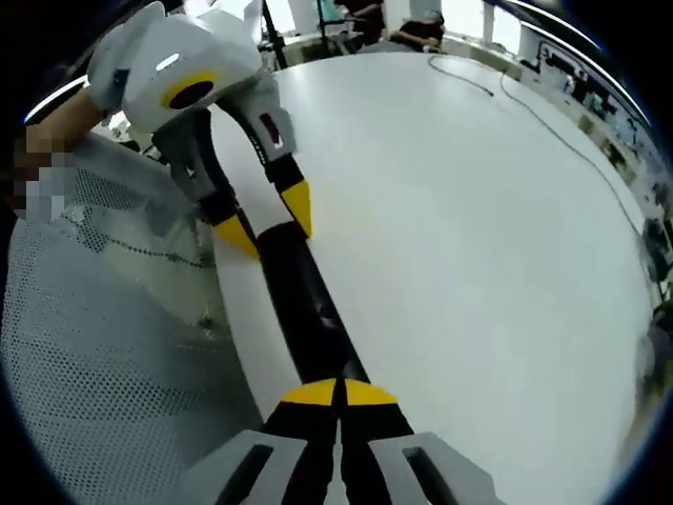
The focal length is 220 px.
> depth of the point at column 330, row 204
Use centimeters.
Approximately 19.7 cm
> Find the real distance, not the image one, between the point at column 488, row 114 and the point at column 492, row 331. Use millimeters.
Approximately 390 mm
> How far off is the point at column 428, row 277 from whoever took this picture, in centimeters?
Approximately 15.9 cm
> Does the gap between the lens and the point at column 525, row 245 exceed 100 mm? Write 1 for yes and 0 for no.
1
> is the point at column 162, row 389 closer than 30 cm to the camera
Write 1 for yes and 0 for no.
1
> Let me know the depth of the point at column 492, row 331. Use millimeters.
Approximately 134 mm
